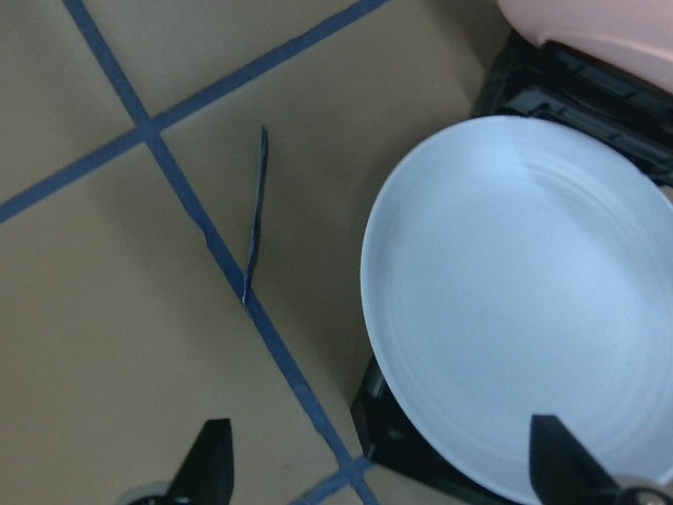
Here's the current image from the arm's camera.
For the fingertips to be even with the plate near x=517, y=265, the arm must advance 0.130 m.
The plate lies to the gripper's right.
